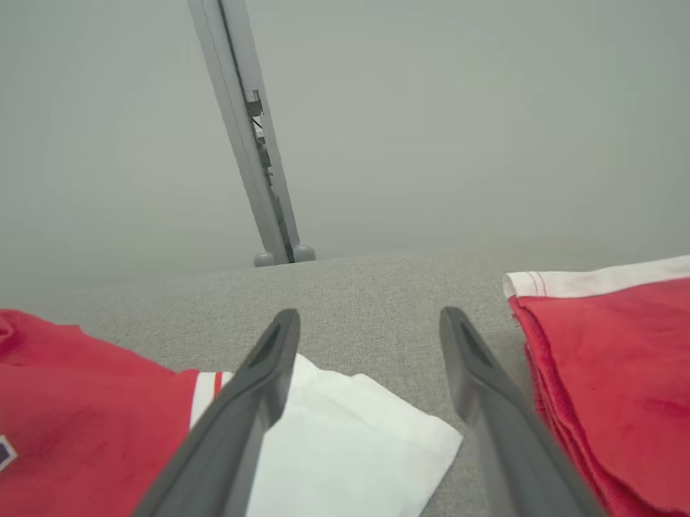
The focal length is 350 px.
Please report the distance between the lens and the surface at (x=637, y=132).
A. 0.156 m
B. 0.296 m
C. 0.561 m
C
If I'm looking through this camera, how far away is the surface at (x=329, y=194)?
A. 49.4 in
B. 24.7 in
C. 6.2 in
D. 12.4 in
B
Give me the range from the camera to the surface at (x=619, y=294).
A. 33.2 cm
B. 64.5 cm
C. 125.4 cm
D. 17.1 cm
D
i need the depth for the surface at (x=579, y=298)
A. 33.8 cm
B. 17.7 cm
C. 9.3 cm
B
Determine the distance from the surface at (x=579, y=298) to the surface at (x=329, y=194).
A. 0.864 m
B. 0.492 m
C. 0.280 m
B
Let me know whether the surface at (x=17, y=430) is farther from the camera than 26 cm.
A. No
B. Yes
A
